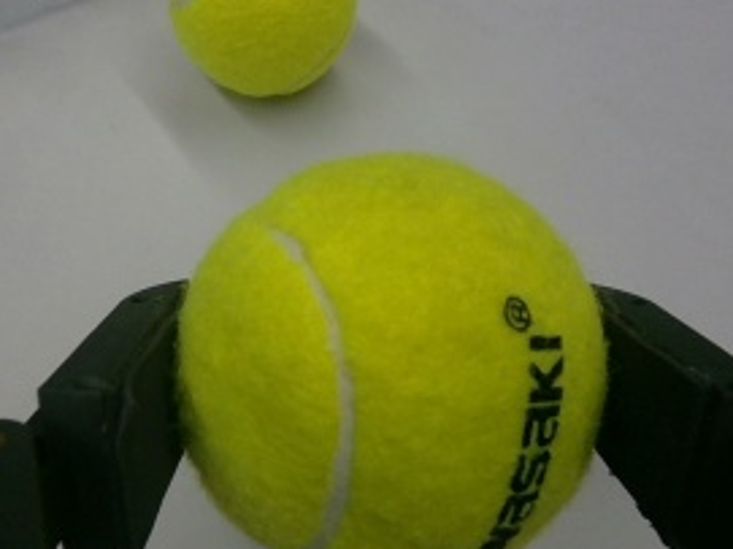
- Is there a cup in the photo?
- No, there isn't a cup.
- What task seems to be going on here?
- A gripper is picking up or holding a tennis ball.
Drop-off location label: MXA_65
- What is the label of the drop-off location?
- MXA_65
- If I'm looking through this camera, how far away is the yellow tennis ball located at <388, 369> (centimeters)? Round it. Answer in JSON.
- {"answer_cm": 7}
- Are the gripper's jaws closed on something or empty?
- Closed on a ball
